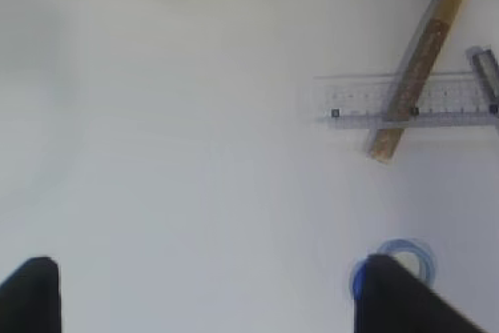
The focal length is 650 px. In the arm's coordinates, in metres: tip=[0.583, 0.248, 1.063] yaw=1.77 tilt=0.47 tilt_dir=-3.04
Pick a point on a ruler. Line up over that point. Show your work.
Ruler: pixel (345, 103)
Going straight down, the gripper lands at: (176, 226)
Offset right in the image ≈ 0.108 m
Offset up in the image ≈ 0.080 m
Image right, in the arm's axes = (cos(yaw), sin(yaw)) = (cos(1.77), sin(1.77)) = (-0.198, 0.980)
Image up, in the arm's axes = (-sin(yaw), cos(yaw)) = (-0.980, -0.198)
Move = offset right * image right + offset up * image up = 0.108 * (-0.198, 0.980) + 0.080 * (-0.980, -0.198) = (-0.100, 0.090) m
Goal = tip + move = (0.583, 0.248) + (-0.100, 0.090) = (0.483, 0.338) m
Distance to move = sqrt((-0.100)^2 + 0.090^2) = 0.135 m
Lined up before moving (within 0.02 m)? 0.135 >= 0.02, so no
